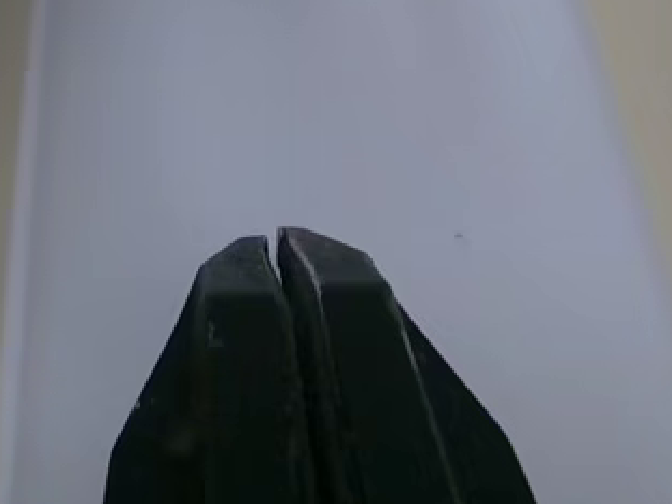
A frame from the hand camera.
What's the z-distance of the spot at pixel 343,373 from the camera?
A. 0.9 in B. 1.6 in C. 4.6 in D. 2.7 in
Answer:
D. 2.7 in
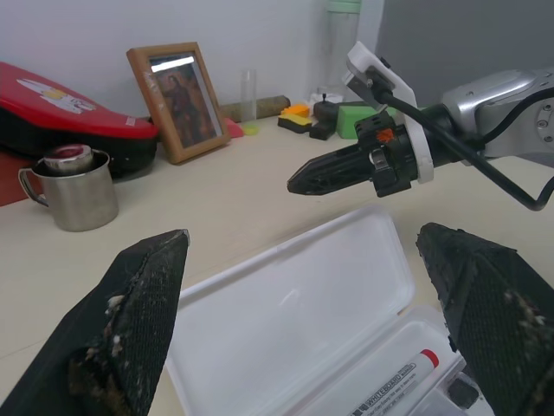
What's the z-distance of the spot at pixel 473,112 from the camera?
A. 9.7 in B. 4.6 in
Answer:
A. 9.7 in
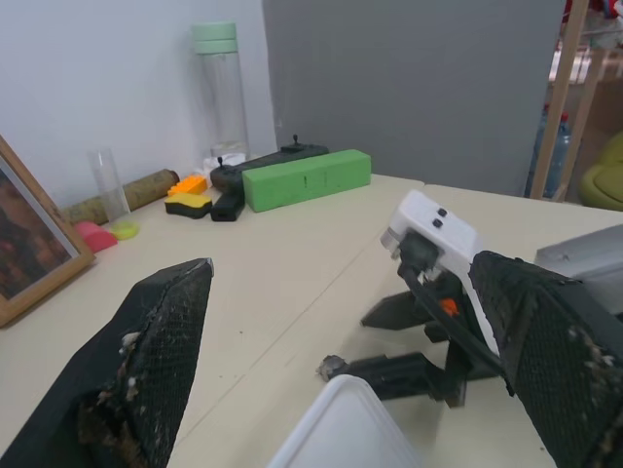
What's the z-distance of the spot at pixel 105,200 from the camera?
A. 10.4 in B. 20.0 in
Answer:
B. 20.0 in
